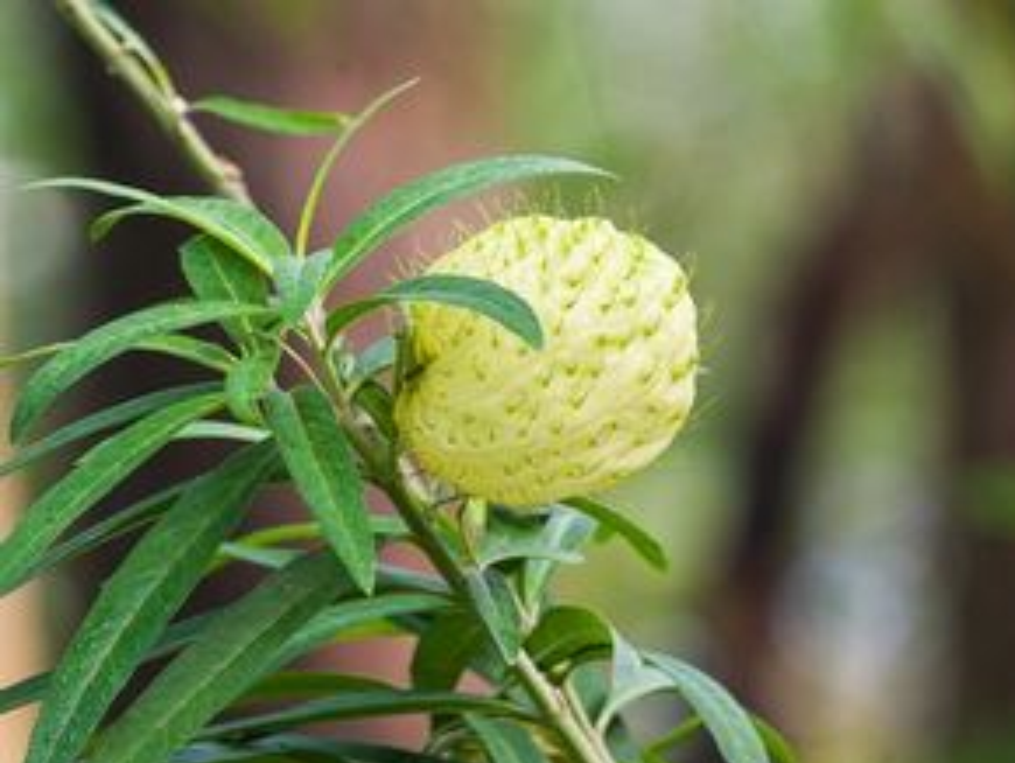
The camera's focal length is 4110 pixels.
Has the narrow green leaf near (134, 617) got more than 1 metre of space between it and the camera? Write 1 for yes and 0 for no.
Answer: 0
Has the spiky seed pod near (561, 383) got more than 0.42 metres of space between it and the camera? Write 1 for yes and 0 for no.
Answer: 1
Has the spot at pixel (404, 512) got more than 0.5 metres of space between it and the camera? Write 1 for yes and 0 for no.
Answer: 1
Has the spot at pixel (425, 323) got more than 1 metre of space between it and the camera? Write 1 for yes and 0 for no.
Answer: 0
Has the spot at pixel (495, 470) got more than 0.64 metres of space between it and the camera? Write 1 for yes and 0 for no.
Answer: 1
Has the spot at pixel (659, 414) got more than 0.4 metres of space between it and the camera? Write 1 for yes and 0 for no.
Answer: 1
